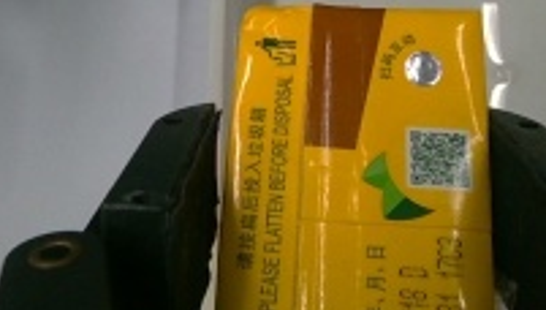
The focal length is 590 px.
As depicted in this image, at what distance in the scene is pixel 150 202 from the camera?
71 millimetres

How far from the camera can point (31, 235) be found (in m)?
0.20

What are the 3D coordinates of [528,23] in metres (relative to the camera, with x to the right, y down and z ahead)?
(0.096, -0.049, 0.216)

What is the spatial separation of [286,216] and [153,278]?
18mm

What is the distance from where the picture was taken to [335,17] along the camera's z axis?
0.270ft

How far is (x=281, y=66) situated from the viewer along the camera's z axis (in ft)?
0.27

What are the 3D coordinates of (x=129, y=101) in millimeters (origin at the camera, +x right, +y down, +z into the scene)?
(-51, -19, 212)

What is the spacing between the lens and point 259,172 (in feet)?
0.25

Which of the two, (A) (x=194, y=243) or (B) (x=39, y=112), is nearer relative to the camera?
(A) (x=194, y=243)

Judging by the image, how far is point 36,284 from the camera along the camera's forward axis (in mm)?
63

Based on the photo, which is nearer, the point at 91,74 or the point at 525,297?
the point at 525,297

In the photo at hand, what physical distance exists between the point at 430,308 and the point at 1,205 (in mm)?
170

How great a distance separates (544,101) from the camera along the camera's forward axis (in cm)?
20.7

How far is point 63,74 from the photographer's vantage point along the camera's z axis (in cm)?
21.5

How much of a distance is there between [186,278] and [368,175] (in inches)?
1.06

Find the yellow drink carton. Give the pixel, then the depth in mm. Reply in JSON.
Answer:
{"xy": [359, 216], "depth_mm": 75}
